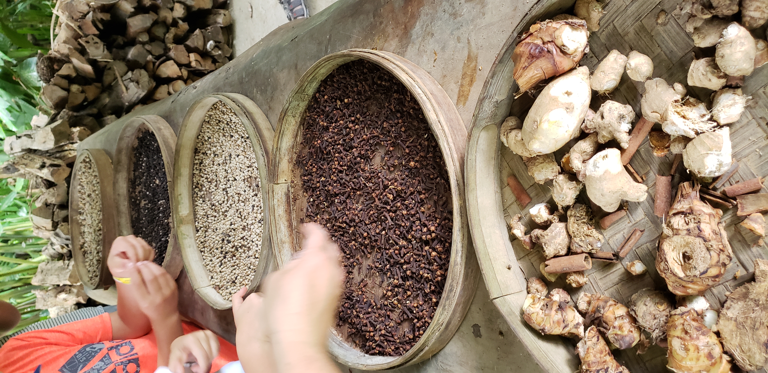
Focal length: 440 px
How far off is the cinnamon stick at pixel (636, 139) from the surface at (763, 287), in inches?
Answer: Somewhere around 5.4 in.
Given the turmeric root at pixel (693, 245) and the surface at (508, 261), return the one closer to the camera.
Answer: the turmeric root at pixel (693, 245)
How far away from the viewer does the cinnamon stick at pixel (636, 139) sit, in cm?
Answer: Depth: 36.5 cm.
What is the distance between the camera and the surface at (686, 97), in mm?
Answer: I'd estimate 342 mm.
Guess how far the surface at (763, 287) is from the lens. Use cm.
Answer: 31.8 cm from the camera.
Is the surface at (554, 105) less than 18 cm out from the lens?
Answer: No.
